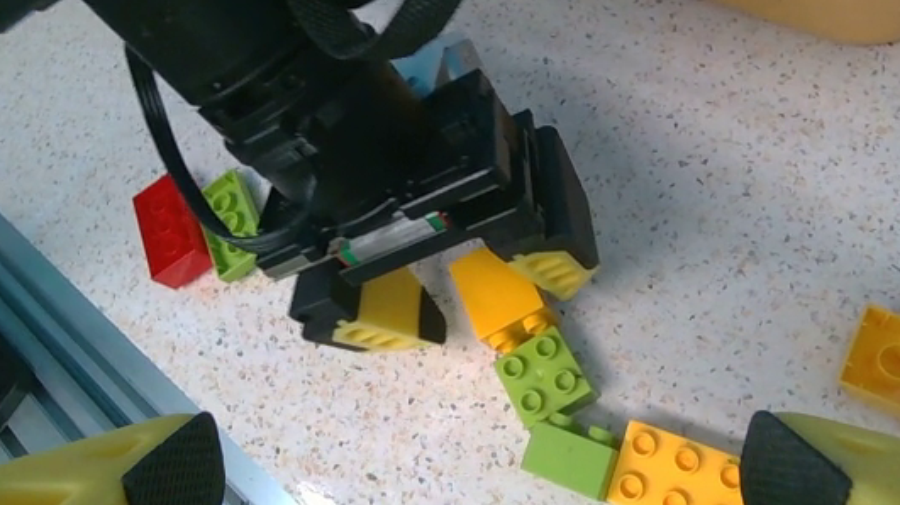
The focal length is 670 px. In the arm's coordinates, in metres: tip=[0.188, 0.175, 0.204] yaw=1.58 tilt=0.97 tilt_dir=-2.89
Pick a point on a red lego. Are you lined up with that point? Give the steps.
Red lego: pixel (173, 243)
Going straight down, the gripper lands at: (642, 500)
Error right in the picture ~ -0.244 m
Error up in the picture ~ 0.137 m
Picture right, in the arm's axes = (cos(yaw), sin(yaw)) = (cos(1.58), sin(1.58)) = (-0.009, 1.000)
Picture up, in the arm's axes = (-sin(yaw), cos(yaw)) = (-1.000, -0.009)
Move = error right * picture right + error up * picture up = -0.244 * (-0.009, 1.000) + 0.137 * (-1.000, -0.009) = (-0.135, -0.245) m
Goal = tip + move = (0.188, 0.175) + (-0.135, -0.245) = (0.053, -0.070) m
Length of the move = sqrt((-0.135)**2 + (-0.245)**2) = 0.280 m
Lined up (within 0.02 m)? 0.280 >= 0.02, so no
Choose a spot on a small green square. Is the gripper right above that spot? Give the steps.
Small green square: pixel (573, 460)
Going straight down, the gripper lands at: (642, 500)
Error right in the picture ~ -0.022 m
Error up in the picture ~ 0.014 m
Picture right, in the arm's axes = (cos(yaw), sin(yaw)) = (cos(1.58), sin(1.58)) = (-0.009, 1.000)
Picture up, in the arm's axes = (-sin(yaw), cos(yaw)) = (-1.000, -0.009)
Move = error right * picture right + error up * picture up = -0.022 * (-0.009, 1.000) + 0.014 * (-1.000, -0.009) = (-0.014, -0.022) m
Goal = tip + move = (0.188, 0.175) + (-0.014, -0.022) = (0.174, 0.153) m
Length of the move = sqrt((-0.014)**2 + (-0.022)**2) = 0.026 m
Lined up (within 0.02 m)? 0.026 >= 0.02, so no
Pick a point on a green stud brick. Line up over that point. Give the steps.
Green stud brick: pixel (543, 378)
Going straight down, the gripper lands at: (642, 500)
Error right in the picture ~ -0.035 m
Error up in the picture ~ 0.047 m
Picture right, in the arm's axes = (cos(yaw), sin(yaw)) = (cos(1.58), sin(1.58)) = (-0.009, 1.000)
Picture up, in the arm's axes = (-sin(yaw), cos(yaw)) = (-1.000, -0.009)
Move = error right * picture right + error up * picture up = -0.035 * (-0.009, 1.000) + 0.047 * (-1.000, -0.009) = (-0.047, -0.035) m
Goal = tip + move = (0.188, 0.175) + (-0.047, -0.035) = (0.141, 0.140) m
Length of the move = sqrt((-0.047)**2 + (-0.035)**2) = 0.059 m
Lined up before moving (within 0.02 m)? 0.059 >= 0.02, so no
